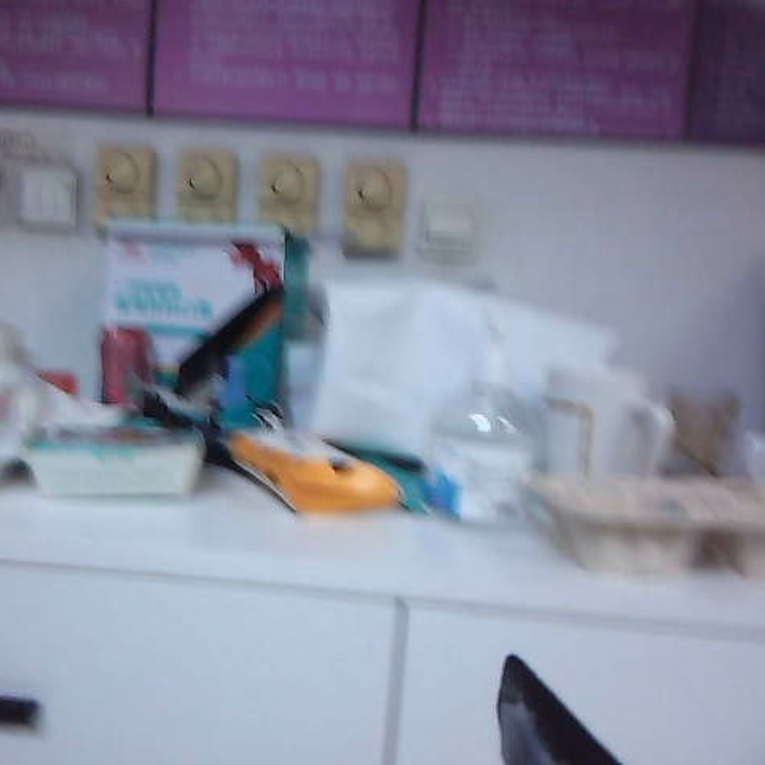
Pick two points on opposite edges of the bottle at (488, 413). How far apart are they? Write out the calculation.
True span: about 14.6 cm
Edges: (472, 521), (500, 333)
Span in the image = sqrt((500 - 472)^2 + (521 - 333)^2) = 190 px
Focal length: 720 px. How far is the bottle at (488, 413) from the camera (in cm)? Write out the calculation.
Depth = focal length * true span / span in the image = 720 * 14.6 / 190 = 55.3 cm
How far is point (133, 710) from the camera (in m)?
0.47
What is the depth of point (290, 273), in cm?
95.0
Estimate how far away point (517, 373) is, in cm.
64.3
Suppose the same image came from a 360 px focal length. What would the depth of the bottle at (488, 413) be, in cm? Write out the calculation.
Depth = focal length * true span / span in the image = 360 * 14.6 / 190 = 27.7 cm
